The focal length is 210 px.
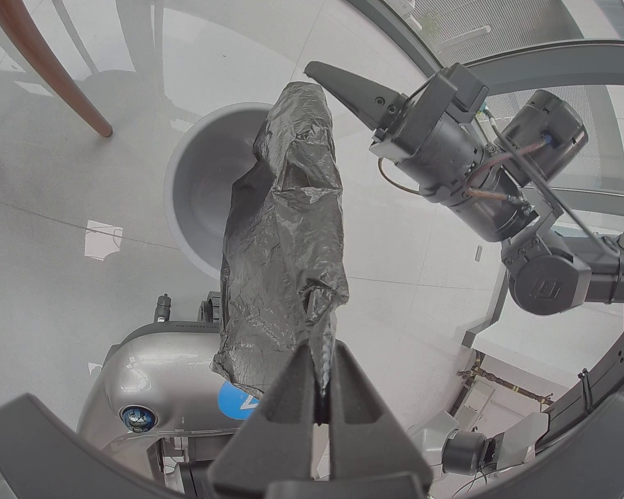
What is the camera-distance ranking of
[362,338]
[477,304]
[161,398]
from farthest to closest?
[477,304]
[362,338]
[161,398]

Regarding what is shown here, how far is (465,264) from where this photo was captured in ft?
3.698

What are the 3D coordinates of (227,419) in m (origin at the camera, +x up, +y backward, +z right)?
(-0.246, -0.251, -0.120)

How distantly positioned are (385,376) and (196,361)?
35.60 inches

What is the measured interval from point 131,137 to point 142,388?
0.413 metres

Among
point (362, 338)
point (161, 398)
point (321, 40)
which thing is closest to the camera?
point (161, 398)

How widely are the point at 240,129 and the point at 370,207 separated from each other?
45.0cm

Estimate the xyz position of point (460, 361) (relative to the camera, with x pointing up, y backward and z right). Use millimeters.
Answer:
(-1086, -1645, 1393)

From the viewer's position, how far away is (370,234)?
2.076ft

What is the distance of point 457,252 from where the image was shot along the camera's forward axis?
3.359 ft

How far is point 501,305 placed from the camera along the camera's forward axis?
79.38 inches

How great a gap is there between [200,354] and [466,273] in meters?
1.455

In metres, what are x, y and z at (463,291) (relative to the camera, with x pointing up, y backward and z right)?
(-0.286, -1.201, 0.977)

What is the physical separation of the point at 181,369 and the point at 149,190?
31.2 cm

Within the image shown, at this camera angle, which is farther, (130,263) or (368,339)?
(368,339)

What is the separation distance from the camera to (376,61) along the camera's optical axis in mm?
522

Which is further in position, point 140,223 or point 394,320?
point 394,320

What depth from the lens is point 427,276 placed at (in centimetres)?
87.8

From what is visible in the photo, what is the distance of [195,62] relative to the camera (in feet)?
1.005

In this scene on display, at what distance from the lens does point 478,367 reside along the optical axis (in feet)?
6.360

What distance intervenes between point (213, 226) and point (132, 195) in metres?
0.168

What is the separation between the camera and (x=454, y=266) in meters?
1.032

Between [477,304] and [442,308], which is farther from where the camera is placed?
[477,304]
